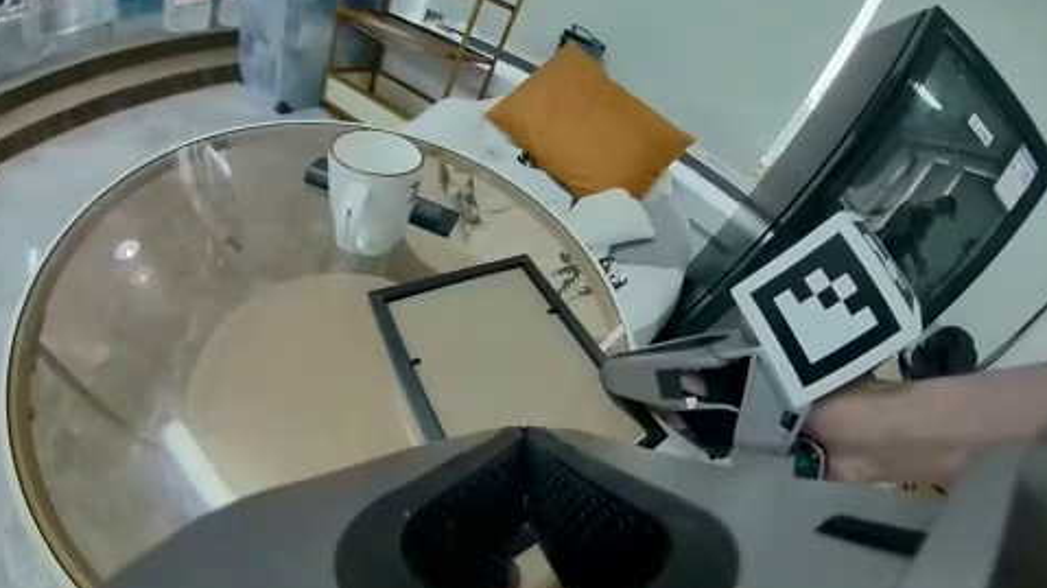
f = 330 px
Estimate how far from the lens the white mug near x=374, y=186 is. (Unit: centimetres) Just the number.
23.0

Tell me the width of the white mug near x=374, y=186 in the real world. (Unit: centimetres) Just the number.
6.6

